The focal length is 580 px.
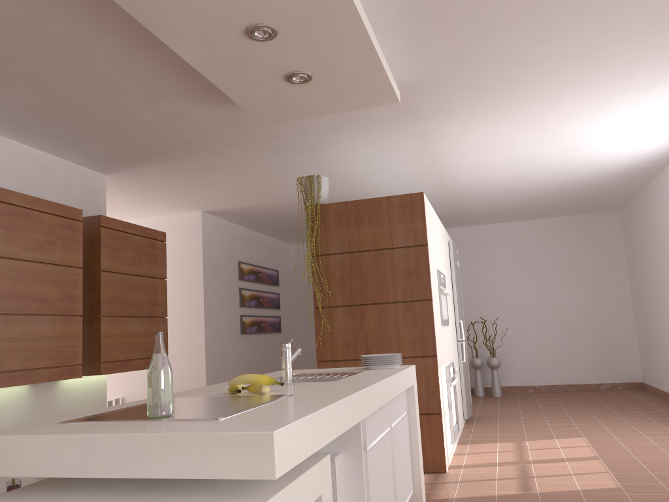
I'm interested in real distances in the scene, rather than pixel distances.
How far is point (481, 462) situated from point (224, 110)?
310cm

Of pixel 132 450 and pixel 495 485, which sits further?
pixel 495 485

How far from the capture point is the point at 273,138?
442 centimetres

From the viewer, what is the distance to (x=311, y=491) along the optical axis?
5.10ft

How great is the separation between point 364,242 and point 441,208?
3242mm

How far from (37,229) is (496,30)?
3.06m

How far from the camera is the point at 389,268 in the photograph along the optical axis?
4291 millimetres

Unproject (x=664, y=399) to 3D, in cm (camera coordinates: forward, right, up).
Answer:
(686, 390, -176)

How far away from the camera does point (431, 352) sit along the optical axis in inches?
163

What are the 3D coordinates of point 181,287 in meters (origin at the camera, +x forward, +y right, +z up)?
(6.68, -1.77, -0.43)

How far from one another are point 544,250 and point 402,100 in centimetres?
544

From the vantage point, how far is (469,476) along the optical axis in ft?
12.8

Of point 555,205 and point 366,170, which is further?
point 555,205

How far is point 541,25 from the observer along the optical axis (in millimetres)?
2965

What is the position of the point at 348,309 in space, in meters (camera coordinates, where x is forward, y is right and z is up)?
(4.34, 0.11, -0.44)

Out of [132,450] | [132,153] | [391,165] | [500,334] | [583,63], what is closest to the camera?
[132,450]

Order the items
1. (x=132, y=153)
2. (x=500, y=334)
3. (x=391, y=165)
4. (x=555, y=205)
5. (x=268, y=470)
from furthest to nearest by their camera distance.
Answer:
1. (x=500, y=334)
2. (x=555, y=205)
3. (x=391, y=165)
4. (x=132, y=153)
5. (x=268, y=470)

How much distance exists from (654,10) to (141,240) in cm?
396

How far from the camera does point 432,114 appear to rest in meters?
4.12

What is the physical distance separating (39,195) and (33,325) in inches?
44.7

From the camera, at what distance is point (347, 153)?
4887mm

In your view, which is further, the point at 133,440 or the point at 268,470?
the point at 133,440

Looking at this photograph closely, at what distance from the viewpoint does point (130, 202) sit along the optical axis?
20.2 ft
